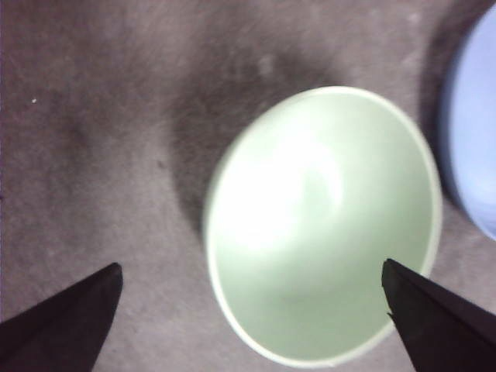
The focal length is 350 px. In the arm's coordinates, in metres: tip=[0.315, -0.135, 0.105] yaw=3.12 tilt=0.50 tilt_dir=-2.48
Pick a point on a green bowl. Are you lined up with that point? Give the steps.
Green bowl: at (324, 191)
Where the gripper would land: (197, 232)
Error right in the image ≈ 0.081 m
Error up in the image ≈ 0.021 m
Image right, in the arm's axes = (cos(yaw), sin(yaw)) = (cos(3.12), sin(3.12)) = (-1.000, 0.022)
Image up, in the arm's axes = (-sin(yaw), cos(yaw)) = (-0.022, -1.000)
Move = error right × image right + error up × image up = 0.081 × (-1.000, 0.022) + 0.021 × (-0.022, -1.000) = (-0.081, -0.019) m
New position = tip + move = (0.315, -0.135) + (-0.081, -0.019) = (0.234, -0.154) m
Distance to move = √((-0.081)² + (-0.019)²) = 0.083 m
Lined up (within 0.02 m)? 0.083 ≥ 0.02, so no
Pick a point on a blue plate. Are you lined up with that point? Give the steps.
Blue plate: at (469, 100)
Where the gripper would land: (197, 232)
Error right in the image ≈ 0.213 m
Error up in the image ≈ 0.087 m
Image right, in the arm's axes = (cos(yaw), sin(yaw)) = (cos(3.12), sin(3.12)) = (-1.000, 0.022)
Image up, in the arm's axes = (-sin(yaw), cos(yaw)) = (-0.022, -1.000)
Move = error right × image right + error up × image up = 0.213 × (-1.000, 0.022) + 0.087 × (-0.022, -1.000) = (-0.215, -0.082) m
New position = tip + move = (0.315, -0.135) + (-0.215, -0.082) = (0.100, -0.217) m
Distance to move = √((-0.215)² + (-0.082)²) = 0.230 m
Lined up (within 0.02 m)? 0.230 ≥ 0.02, so no
